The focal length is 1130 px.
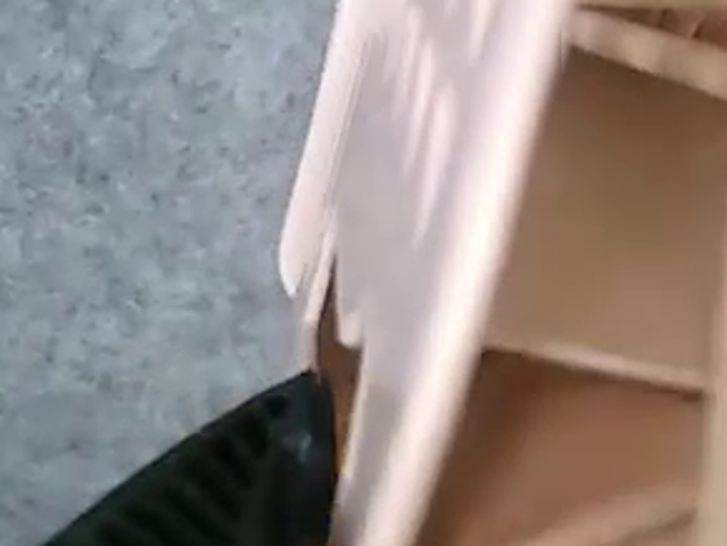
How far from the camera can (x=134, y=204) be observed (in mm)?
232

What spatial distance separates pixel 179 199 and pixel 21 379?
0.054 metres

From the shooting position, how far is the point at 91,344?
0.804 ft

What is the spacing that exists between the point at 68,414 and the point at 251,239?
58 millimetres

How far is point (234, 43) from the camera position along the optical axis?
21.9 cm

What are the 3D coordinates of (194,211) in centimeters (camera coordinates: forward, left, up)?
(23.3, 3.5, 1.3)

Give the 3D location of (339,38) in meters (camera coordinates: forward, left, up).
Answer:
(0.218, 0.005, 0.045)

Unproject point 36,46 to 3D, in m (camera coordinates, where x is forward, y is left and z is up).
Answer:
(0.217, 0.062, 0.043)

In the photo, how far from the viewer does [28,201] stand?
9.08 inches

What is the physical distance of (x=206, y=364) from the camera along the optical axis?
9.80 inches

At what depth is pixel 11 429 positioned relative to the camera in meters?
0.253

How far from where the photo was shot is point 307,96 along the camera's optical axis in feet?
0.734

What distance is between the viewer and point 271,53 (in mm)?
220

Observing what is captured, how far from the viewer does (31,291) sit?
239 millimetres
